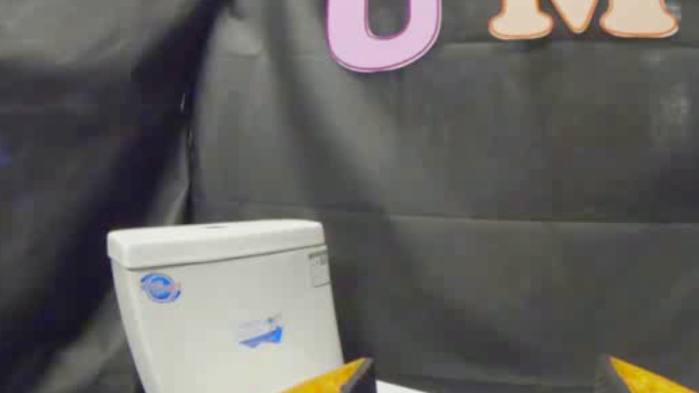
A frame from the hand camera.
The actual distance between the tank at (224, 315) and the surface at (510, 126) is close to 60.2 cm.
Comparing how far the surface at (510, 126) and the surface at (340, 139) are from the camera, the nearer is the surface at (510, 126).
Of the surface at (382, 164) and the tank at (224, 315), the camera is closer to the tank at (224, 315).
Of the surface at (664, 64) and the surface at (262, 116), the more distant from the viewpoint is the surface at (262, 116).
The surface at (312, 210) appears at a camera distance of 93.4 cm.
